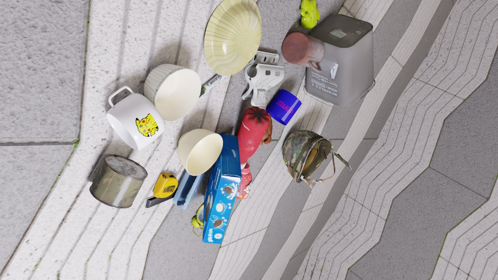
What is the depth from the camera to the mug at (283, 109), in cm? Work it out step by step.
Opposite edges: (292, 94), (274, 119)
True size across the view ≈ 9.9 cm
Size in pixels = √((292 - 274)² + (119 - 94)²) = 31 px
Focal length ≈ 360 px
Depth = focal length · true size / size in pixels = 360 · 9.9 / 31 = 115.0 cm
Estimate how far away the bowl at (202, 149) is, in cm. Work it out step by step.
Opposite edges: (197, 128), (197, 175)
True size across the view ≈ 11.5 cm
Size in pixels = 175 - 128 = 47 px
Depth = focal length · true size / size in pixels = 360 · 11.5 / 47 = 88.1 cm
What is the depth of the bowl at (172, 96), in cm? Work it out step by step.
Opposite edges: (143, 90), (201, 90)
True size across the view ≈ 11.6 cm
Size in pixels = 201 - 143 = 58 px
Depth = focal length · true size / size in pixels = 360 · 11.6 / 58 = 72.0 cm
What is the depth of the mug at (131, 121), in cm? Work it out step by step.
Opposite edges: (114, 91), (152, 141)
True size across the view ≈ 11.6 cm
Size in pixels = √((152 - 114)² + (141 - 91)²) = 63 px
Depth = focal length · true size / size in pixels = 360 · 11.6 / 63 = 66.3 cm
